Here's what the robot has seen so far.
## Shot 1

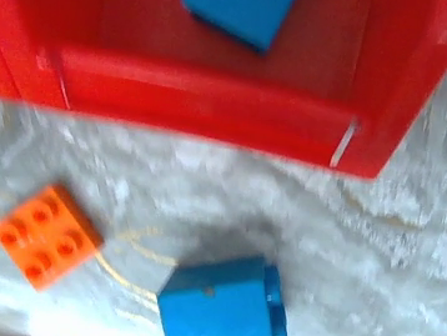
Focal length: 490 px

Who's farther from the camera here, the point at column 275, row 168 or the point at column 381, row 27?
The point at column 275, row 168
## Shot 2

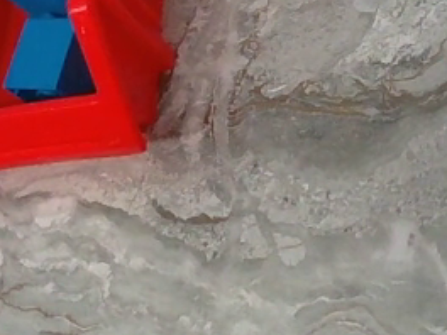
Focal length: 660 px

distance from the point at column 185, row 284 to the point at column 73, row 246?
0.064 m
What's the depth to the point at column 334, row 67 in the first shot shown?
0.184 m
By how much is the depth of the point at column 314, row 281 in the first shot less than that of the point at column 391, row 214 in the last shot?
0.064 m
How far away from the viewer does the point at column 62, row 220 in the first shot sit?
0.195 m
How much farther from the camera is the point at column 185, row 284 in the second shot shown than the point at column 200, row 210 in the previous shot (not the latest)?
0.090 m
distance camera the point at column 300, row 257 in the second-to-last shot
0.197 m
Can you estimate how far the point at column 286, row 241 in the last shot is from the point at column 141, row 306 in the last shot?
0.072 m
